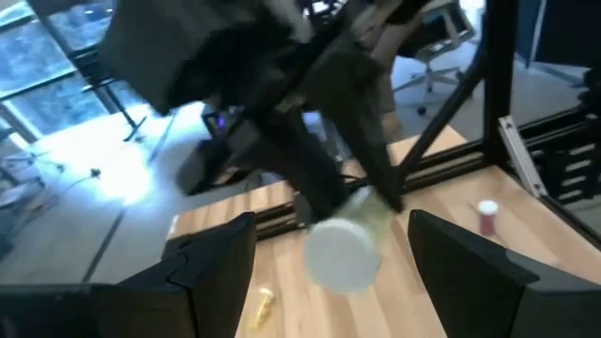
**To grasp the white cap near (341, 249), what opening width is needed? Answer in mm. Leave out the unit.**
26

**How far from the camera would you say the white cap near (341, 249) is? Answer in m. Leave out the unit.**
0.102

